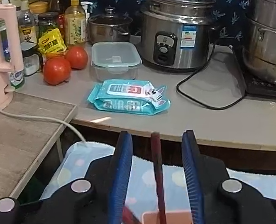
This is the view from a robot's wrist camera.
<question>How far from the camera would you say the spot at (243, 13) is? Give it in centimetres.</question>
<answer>95 centimetres</answer>
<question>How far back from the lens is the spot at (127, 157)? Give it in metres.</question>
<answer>0.11 metres</answer>
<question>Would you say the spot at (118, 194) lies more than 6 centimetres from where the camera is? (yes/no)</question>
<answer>Yes</answer>
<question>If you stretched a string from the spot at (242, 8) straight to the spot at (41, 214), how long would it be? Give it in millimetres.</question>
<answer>1074 millimetres</answer>
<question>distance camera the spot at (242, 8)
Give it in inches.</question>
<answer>37 inches</answer>
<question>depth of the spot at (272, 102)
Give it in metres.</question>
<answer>0.71 metres</answer>
